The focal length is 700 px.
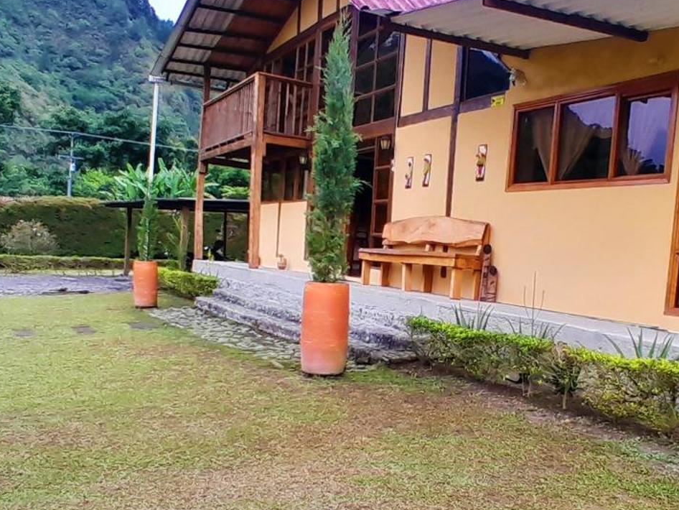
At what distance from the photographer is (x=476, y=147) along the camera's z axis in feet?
28.5

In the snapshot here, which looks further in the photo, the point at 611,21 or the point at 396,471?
the point at 611,21

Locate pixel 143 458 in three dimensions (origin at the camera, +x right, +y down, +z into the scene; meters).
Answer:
(-1.10, 1.17, 4.13)

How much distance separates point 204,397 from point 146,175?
24507 mm

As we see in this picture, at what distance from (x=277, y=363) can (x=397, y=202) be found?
390cm

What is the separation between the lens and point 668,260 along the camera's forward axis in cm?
601

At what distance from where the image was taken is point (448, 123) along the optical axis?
9.28 metres

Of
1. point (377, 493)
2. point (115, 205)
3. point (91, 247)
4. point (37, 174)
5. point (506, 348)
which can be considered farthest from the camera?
point (37, 174)

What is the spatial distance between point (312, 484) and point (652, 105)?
16.2ft

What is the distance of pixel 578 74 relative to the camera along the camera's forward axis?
7.25 meters

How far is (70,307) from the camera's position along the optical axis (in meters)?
12.0

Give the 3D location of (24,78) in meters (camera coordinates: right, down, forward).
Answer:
(-18.42, -10.35, 45.51)

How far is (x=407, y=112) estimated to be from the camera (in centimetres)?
1030

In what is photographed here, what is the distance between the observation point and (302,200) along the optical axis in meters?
13.2

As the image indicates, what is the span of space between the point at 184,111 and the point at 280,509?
45390mm

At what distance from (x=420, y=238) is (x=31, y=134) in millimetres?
35409

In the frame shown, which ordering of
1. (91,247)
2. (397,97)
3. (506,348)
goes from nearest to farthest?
(506,348), (397,97), (91,247)

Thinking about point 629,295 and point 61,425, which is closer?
point 61,425

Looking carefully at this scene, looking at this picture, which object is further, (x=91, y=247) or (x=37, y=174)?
(x=37, y=174)

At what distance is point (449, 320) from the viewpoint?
719 centimetres

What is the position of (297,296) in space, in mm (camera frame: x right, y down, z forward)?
(-514, 567, 9472)

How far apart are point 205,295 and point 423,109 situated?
17.0 feet

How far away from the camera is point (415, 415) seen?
512cm
